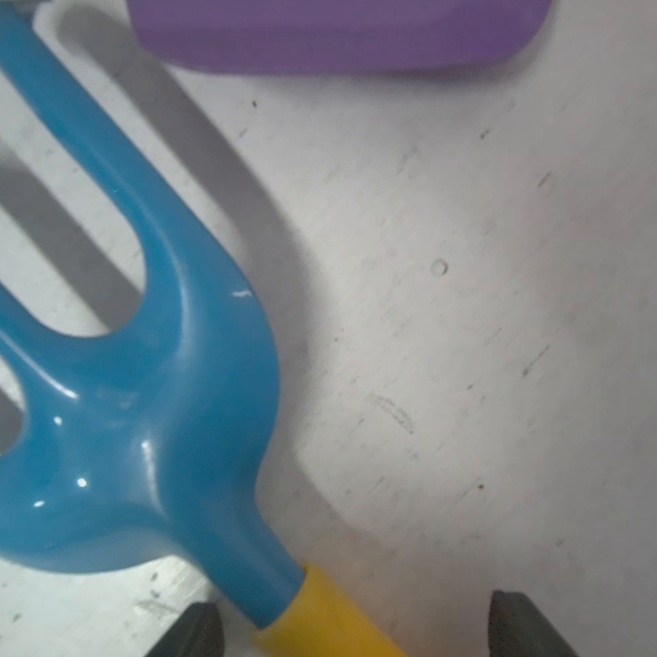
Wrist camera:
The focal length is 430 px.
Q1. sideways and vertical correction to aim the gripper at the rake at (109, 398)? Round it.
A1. 1 inch left; 2 inches up

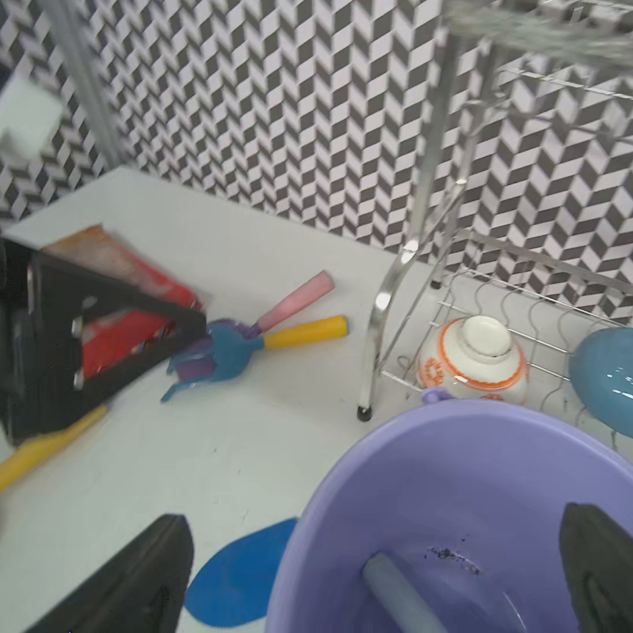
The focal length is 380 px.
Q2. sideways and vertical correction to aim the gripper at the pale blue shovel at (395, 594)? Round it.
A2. 1 inch right; 8 inches down

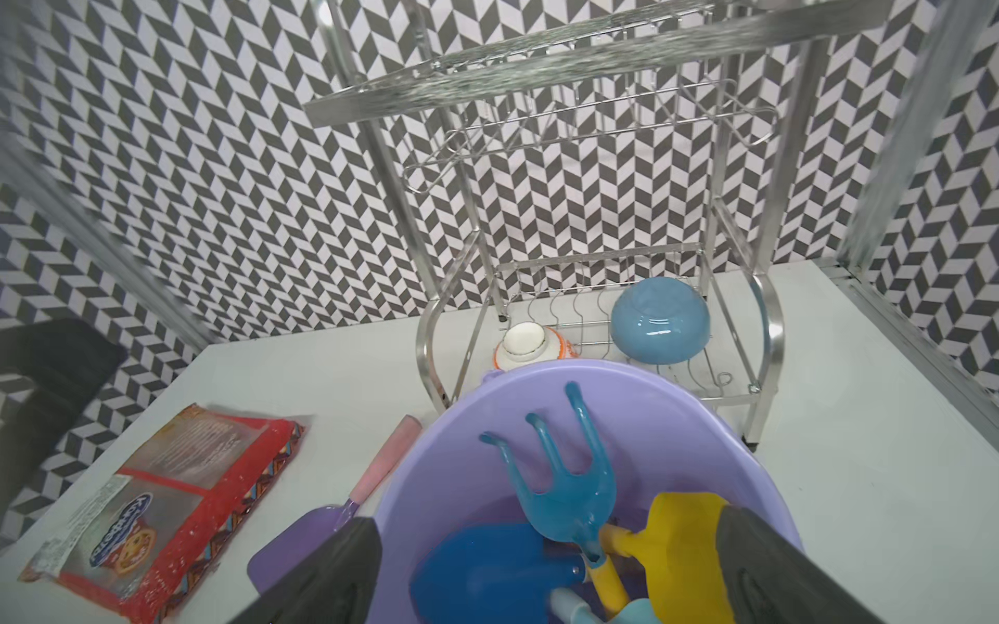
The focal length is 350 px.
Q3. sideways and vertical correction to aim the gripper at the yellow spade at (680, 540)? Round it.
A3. 4 inches right; 5 inches down

